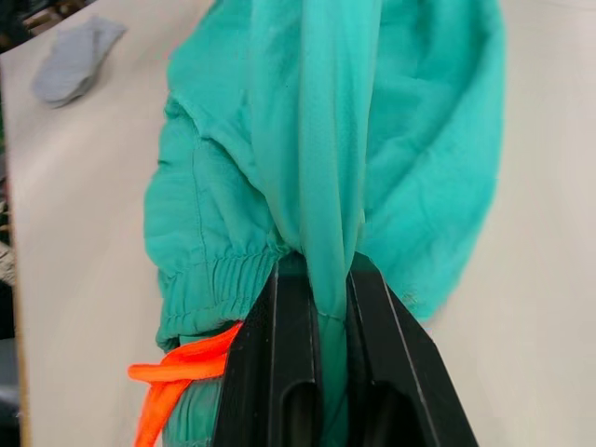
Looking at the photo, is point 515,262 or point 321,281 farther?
point 515,262

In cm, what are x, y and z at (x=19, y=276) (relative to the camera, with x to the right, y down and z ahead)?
(-18.5, 3.5, 23.6)

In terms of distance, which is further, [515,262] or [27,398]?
[27,398]

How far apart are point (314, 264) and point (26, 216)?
12.55 inches

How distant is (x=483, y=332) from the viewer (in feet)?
0.406

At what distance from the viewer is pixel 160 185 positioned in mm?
170

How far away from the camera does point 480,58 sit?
6.55 inches

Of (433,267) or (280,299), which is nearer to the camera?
(280,299)

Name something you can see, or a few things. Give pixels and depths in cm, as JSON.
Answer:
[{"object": "socks", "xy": [73, 65], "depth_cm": 44.1}]

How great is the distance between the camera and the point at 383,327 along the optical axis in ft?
0.204

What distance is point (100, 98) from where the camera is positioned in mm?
380

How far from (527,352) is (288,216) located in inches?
3.80

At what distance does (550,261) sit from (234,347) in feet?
0.407

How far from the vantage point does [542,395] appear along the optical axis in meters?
0.111

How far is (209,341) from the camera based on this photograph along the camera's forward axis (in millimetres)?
103

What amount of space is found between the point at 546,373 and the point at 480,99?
10.8cm

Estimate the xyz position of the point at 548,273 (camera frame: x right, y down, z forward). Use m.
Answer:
(0.090, 0.018, 0.129)

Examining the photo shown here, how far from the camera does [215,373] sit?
9.8 centimetres
